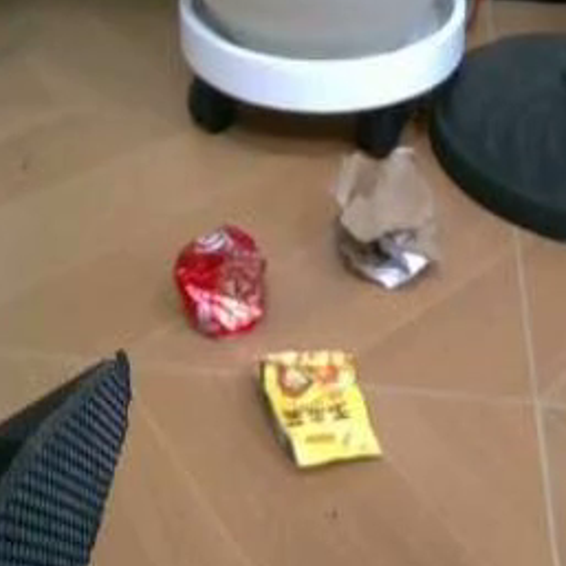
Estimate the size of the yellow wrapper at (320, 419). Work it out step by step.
Physical size ≈ 9.8 cm
Opposite edges: (301, 352), (333, 460)
Size in the image = √((333 - 301)² + (460 - 352)²) = 113 px
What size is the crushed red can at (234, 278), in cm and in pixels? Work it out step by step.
Physical size ≈ 8.4 cm
Opposite edges: (184, 303), (265, 263)
Size in the image = √((265 - 184)² + (303 - 263)²) = 90 px
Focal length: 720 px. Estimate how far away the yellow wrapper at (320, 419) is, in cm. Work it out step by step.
Depth = focal length × physical size / size in the image = 720 × 9.8 / 113 = 62.4 cm
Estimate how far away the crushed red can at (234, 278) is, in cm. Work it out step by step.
Depth = focal length × physical size / size in the image = 720 × 8.4 / 90 = 67.2 cm
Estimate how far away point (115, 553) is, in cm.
55.5
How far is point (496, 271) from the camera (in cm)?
78.8
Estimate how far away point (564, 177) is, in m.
0.822
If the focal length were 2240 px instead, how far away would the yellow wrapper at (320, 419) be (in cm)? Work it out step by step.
Depth = focal length × physical size / size in the image = 2240 × 9.8 / 113 = 194.3 cm
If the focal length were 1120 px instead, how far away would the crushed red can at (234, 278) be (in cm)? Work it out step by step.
Depth = focal length × physical size / size in the image = 1120 × 8.4 / 90 = 104.5 cm
